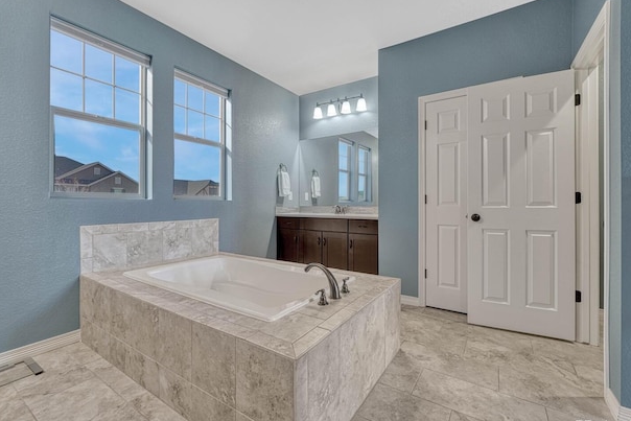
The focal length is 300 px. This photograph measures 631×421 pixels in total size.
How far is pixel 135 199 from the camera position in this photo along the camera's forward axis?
8.35 feet

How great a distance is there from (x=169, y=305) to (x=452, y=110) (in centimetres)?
275

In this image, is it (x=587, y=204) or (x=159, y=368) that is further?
(x=587, y=204)

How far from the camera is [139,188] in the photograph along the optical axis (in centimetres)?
262

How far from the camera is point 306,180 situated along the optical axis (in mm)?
4490

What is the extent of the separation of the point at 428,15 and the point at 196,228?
2.89 meters

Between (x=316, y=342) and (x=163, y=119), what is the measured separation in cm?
247

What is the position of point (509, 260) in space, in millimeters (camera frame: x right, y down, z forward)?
(1518, 394, 2400)

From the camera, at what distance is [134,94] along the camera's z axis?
8.47ft

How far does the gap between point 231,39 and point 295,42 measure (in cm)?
63

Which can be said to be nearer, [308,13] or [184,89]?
[308,13]

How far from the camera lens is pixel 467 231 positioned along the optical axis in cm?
260

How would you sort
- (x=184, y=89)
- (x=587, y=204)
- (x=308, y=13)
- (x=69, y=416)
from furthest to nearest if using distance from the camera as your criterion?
(x=184, y=89) > (x=308, y=13) > (x=587, y=204) > (x=69, y=416)

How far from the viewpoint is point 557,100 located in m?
2.24

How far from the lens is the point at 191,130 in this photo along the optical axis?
310 centimetres

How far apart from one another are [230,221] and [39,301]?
1.75 meters

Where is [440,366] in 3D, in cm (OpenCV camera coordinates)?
(77, 97, 189)

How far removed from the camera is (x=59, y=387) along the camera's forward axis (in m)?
1.63

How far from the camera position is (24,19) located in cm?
189

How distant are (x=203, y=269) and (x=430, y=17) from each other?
298 centimetres

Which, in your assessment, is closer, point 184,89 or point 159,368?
point 159,368

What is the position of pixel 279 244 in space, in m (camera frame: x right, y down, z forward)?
(-0.50, 0.47, 4.12)

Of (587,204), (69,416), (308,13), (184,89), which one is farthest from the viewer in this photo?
(184,89)
